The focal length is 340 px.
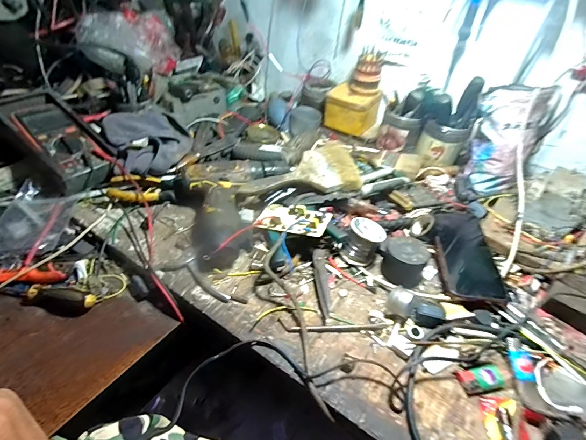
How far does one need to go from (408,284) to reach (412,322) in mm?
62

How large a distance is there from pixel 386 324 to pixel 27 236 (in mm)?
553

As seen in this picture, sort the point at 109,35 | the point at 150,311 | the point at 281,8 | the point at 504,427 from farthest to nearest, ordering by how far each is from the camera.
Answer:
the point at 281,8
the point at 109,35
the point at 150,311
the point at 504,427

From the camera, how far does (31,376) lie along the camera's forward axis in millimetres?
395

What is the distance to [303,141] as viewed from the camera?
0.665 m

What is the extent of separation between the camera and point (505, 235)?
0.527m

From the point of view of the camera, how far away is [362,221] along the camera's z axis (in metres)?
0.502

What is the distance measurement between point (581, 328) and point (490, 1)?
505 mm

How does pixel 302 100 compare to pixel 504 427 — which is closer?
pixel 504 427

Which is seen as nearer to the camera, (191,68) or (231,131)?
(231,131)

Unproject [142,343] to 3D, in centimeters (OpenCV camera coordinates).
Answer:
(-19.5, 16.0, 43.5)

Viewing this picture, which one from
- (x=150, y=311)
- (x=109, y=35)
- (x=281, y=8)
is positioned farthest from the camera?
(x=281, y=8)

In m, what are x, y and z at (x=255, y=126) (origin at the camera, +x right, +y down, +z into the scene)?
(-0.082, -0.206, 0.741)

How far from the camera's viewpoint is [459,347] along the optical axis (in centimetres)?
41.0

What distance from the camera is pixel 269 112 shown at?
0.772 metres

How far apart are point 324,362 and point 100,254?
370 mm

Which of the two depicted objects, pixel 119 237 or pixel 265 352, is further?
pixel 119 237

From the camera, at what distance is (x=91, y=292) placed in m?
0.469

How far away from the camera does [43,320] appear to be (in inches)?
17.76

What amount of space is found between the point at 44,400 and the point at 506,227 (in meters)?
0.668

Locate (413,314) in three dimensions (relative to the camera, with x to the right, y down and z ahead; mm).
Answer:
(160, 126, 446)

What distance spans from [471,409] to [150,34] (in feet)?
2.668

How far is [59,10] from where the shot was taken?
24.71 inches
